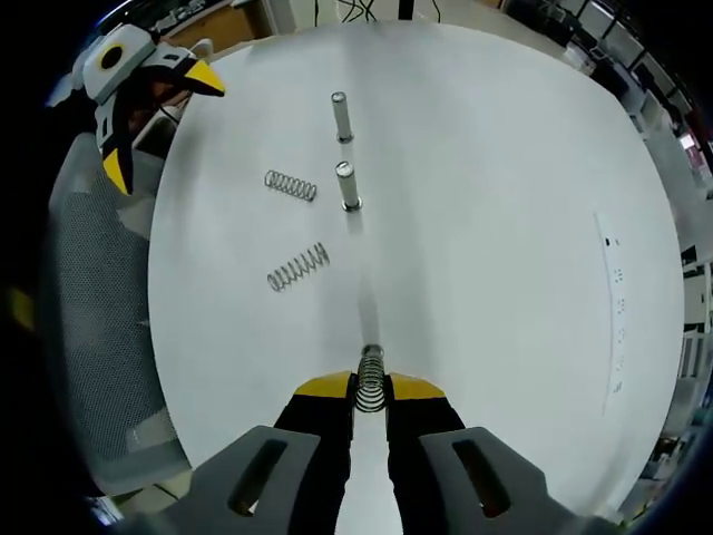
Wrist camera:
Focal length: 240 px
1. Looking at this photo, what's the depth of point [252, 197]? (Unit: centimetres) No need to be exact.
The depth is 20 centimetres.
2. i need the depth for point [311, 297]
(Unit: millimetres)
Somewhere near 185 millimetres.
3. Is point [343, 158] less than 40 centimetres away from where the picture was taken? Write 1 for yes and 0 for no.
1
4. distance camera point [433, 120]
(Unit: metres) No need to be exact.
It's about 0.21 metres away.
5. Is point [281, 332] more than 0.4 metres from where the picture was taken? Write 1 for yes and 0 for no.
0
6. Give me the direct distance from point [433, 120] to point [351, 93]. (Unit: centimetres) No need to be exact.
About 10 centimetres apart.
